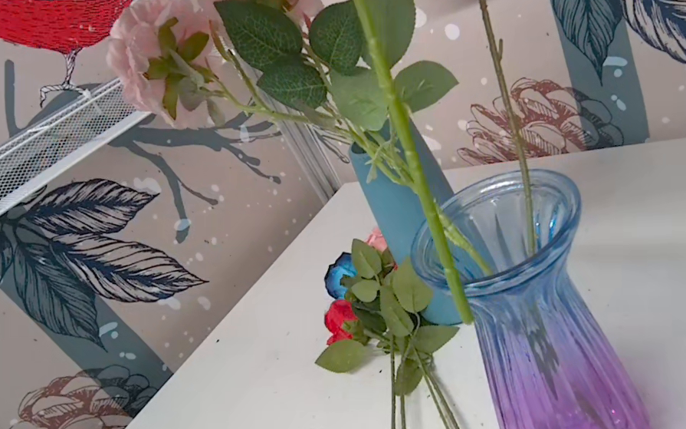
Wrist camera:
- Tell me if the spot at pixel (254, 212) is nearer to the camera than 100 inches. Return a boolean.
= True
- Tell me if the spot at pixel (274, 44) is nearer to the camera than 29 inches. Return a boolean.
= True
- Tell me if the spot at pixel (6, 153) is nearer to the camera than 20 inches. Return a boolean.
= False
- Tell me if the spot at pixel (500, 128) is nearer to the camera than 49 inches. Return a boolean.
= True
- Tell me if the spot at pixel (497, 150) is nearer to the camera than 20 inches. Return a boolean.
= False
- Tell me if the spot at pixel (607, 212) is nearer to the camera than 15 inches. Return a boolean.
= False
